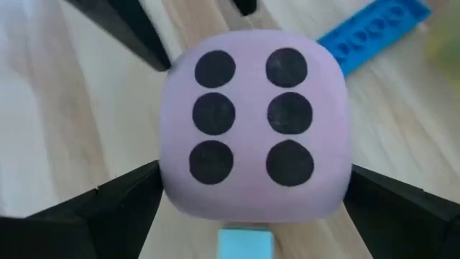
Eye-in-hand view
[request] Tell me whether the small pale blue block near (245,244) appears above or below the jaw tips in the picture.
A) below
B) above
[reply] A
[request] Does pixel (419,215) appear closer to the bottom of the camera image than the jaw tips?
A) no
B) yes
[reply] B
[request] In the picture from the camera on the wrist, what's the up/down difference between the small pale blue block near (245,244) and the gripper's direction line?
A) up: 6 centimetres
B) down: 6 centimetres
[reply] B
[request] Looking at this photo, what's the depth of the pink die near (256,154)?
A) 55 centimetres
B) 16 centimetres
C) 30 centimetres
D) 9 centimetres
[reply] D
